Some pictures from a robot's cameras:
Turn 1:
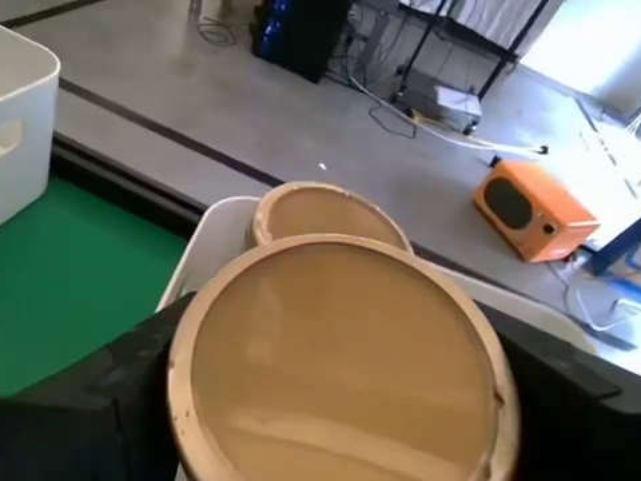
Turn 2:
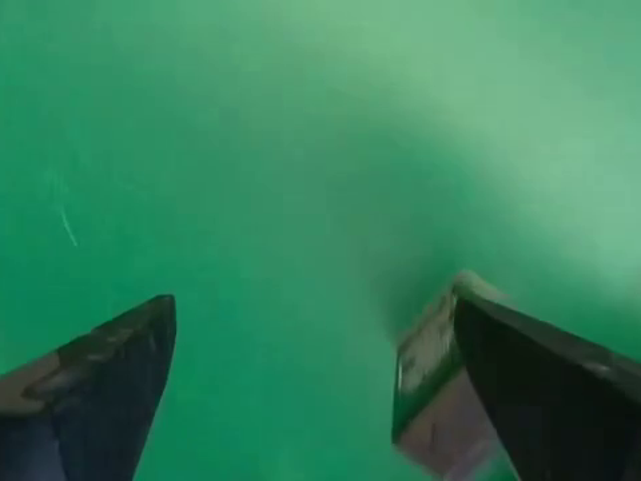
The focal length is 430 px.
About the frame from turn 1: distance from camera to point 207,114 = 199cm.
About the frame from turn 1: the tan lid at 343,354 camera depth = 8cm.
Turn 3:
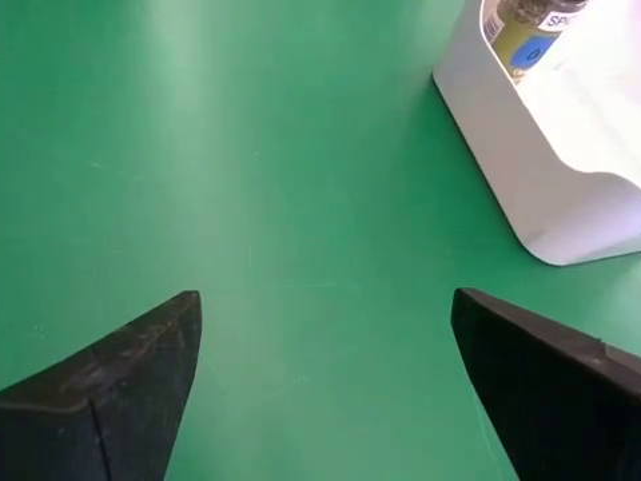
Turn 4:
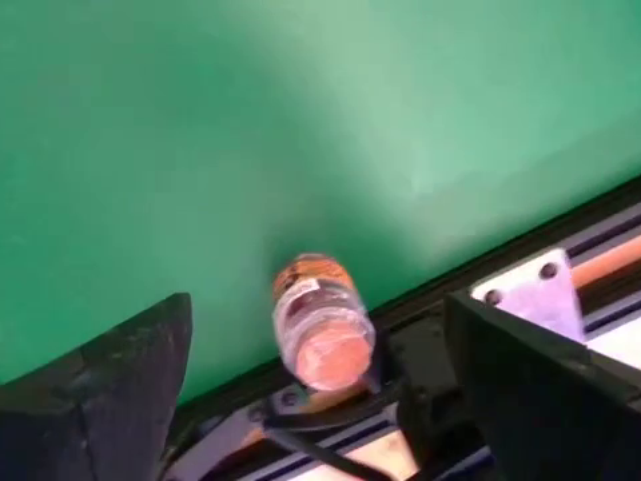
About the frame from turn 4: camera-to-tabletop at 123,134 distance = 18cm.
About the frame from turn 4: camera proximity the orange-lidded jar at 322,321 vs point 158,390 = Point 158,390.
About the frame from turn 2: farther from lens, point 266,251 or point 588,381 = Point 266,251.
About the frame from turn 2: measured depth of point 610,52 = 20cm.
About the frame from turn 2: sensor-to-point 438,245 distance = 24cm.
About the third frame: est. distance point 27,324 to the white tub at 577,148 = 38cm.
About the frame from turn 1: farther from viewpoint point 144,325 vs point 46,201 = Point 46,201.
